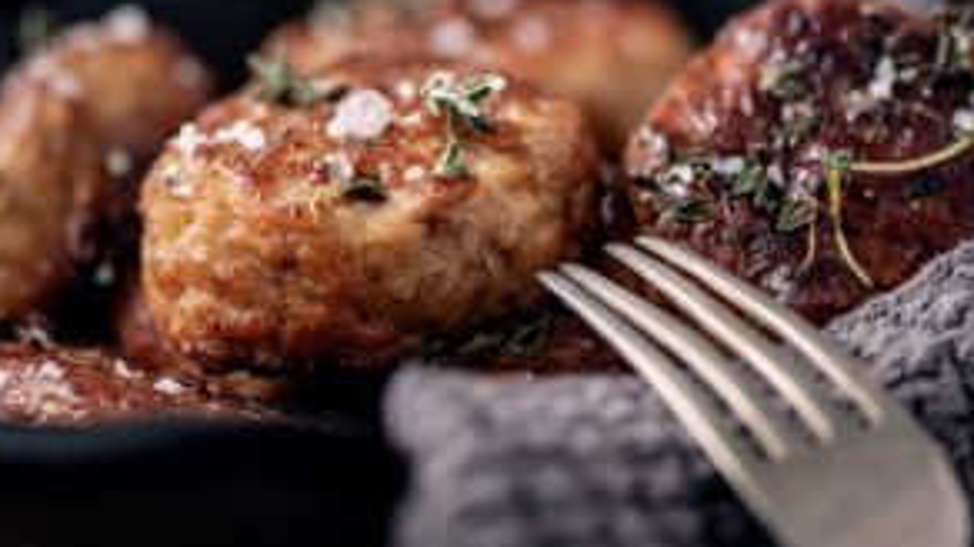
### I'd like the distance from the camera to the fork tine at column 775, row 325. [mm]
329 millimeters.

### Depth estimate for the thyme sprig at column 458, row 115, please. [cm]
35.7 centimeters.

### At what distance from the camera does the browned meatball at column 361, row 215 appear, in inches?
13.5 inches.

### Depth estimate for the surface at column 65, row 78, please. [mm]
395 millimeters.

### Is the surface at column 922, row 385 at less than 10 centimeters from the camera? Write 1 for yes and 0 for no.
0

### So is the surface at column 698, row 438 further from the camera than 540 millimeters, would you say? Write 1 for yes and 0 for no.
0

